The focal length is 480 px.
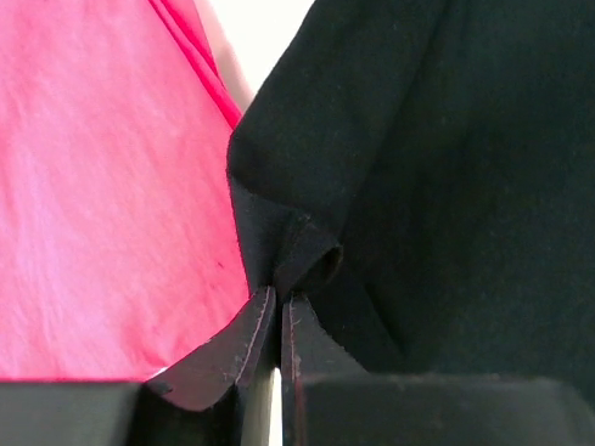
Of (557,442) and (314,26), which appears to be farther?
(314,26)

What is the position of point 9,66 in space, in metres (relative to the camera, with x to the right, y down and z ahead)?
(-0.138, -0.075, 0.230)

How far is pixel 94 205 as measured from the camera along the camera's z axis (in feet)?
0.782

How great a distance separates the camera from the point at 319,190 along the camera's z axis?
19.3 cm

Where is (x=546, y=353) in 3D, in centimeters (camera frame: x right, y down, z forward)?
(12.9, 6.7, 24.0)

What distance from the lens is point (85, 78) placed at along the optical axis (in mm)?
230

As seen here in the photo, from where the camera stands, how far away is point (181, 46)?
0.756 ft

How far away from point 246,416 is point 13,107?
226mm

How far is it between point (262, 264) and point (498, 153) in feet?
0.465

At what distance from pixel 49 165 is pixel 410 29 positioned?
187mm

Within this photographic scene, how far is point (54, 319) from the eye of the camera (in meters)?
0.265

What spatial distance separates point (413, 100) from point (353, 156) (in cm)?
4.3

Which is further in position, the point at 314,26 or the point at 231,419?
the point at 314,26

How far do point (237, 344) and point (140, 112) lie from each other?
0.167 meters

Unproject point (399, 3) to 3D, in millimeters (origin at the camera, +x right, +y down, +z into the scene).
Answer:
(44, -95, 208)

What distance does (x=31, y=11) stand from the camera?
224mm

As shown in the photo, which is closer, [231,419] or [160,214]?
[231,419]

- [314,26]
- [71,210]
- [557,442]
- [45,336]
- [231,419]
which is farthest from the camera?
[45,336]

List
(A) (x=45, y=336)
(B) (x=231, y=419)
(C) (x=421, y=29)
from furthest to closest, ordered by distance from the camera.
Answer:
(A) (x=45, y=336) → (C) (x=421, y=29) → (B) (x=231, y=419)

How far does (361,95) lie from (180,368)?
0.158 metres

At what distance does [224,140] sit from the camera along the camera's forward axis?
0.227 metres

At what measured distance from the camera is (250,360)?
0.088 meters

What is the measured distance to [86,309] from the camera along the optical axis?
253 millimetres
